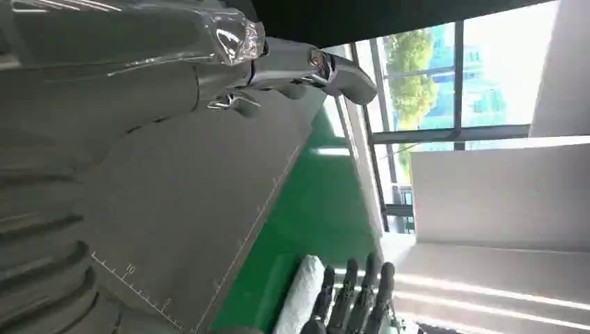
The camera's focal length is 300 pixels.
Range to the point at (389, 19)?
Approx. 30.9 cm
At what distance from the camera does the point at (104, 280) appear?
Approx. 18.5 cm
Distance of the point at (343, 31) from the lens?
Approx. 33.0 cm
